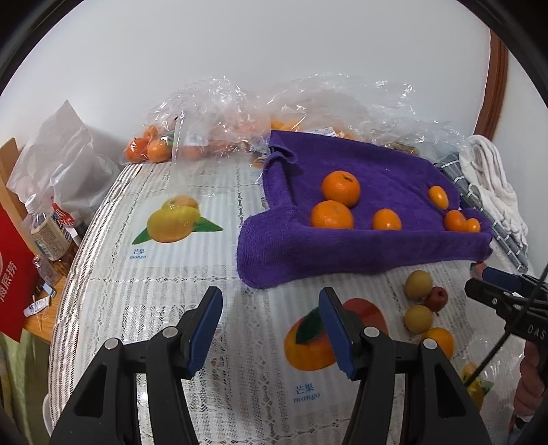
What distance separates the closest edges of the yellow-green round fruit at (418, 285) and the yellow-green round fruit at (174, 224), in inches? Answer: 7.8
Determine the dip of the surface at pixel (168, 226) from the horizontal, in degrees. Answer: 1
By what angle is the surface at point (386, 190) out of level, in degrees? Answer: 0
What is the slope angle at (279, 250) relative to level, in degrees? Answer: 64
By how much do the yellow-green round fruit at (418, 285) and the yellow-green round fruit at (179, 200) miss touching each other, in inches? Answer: 8.3
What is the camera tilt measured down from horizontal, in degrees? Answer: 44
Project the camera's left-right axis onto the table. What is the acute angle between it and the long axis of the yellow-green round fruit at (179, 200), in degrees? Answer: 5
